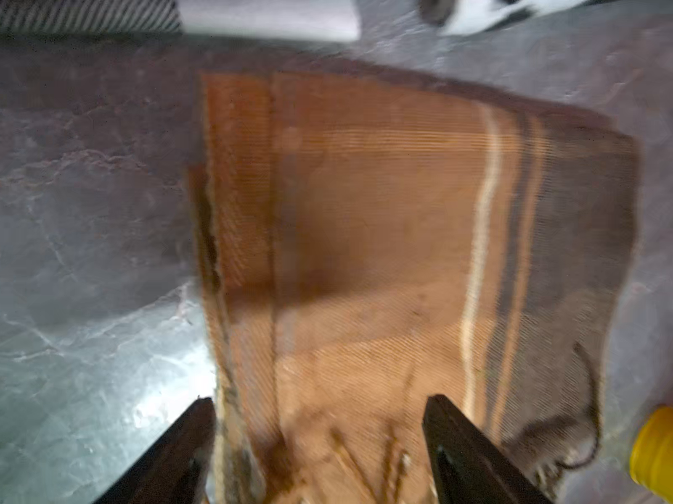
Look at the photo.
**Question:** by how far is the brown plaid cloth seen at (417, 226) above or below the gripper axis in the wrist cam image
**Answer:** 3.7 centimetres up

**Question:** What's the forward offset of the brown plaid cloth seen at (417, 226) from the fingertips along the tool axis?
**Answer:** Approx. 6.1 centimetres

**Question:** does the tool need to go right to center on the brown plaid cloth seen at (417, 226)
**Answer:** Yep

